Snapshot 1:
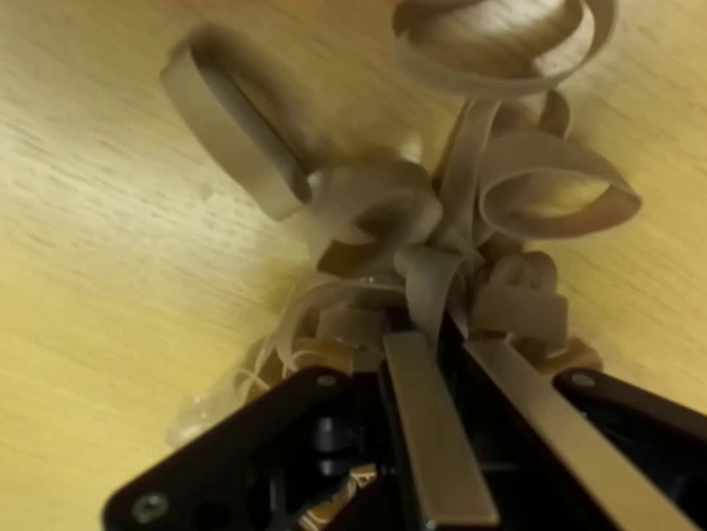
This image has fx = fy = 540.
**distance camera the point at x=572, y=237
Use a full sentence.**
The point at x=572, y=237 sits 172 mm from the camera.

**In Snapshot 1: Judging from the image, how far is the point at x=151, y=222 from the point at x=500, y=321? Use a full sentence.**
The estimated distance from the point at x=500, y=321 to the point at x=151, y=222 is 120 mm.

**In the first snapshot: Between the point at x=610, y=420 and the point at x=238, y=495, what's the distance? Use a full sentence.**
The Euclidean distance from the point at x=610, y=420 to the point at x=238, y=495 measures 78 mm.

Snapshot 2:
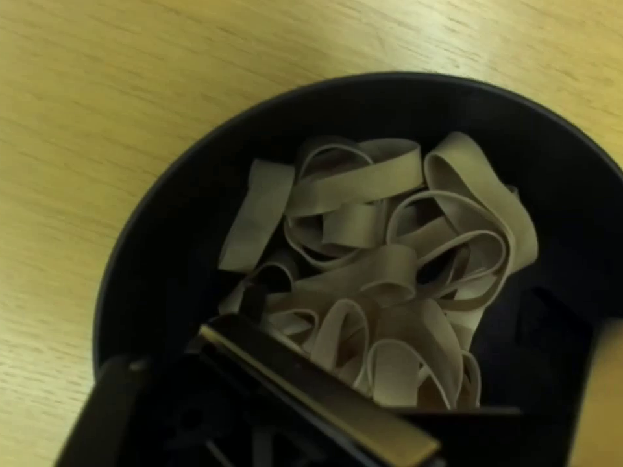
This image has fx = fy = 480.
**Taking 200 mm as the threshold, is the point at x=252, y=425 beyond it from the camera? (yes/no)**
No

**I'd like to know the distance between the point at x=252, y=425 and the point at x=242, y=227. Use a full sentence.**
In the real scene, the point at x=252, y=425 and the point at x=242, y=227 are separated by 92 mm, point to point.

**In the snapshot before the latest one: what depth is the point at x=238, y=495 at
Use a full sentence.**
The camera sees the point at x=238, y=495 at a depth of 86 mm.

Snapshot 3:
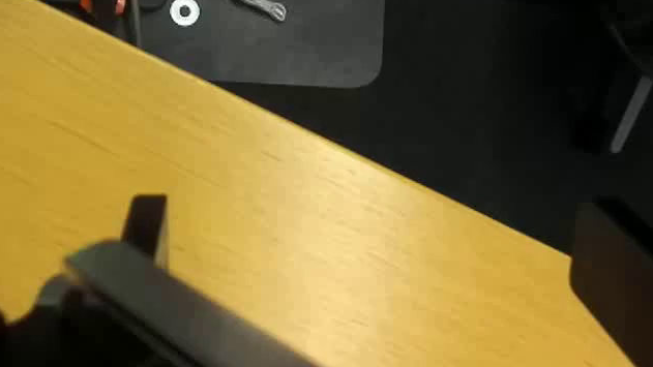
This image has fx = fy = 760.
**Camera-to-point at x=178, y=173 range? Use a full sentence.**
The photo places the point at x=178, y=173 at a depth of 355 mm.

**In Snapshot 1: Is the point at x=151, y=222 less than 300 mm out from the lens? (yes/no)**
Yes

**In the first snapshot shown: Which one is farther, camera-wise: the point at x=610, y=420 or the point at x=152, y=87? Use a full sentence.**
Between the point at x=610, y=420 and the point at x=152, y=87, the greater distance from the camera belongs to the point at x=152, y=87.

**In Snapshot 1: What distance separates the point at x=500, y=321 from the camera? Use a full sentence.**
Relative to the camera, the point at x=500, y=321 sits at a depth of 155 mm.

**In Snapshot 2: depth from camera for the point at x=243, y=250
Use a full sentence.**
The distance from the camera to the point at x=243, y=250 comes out to 180 mm.

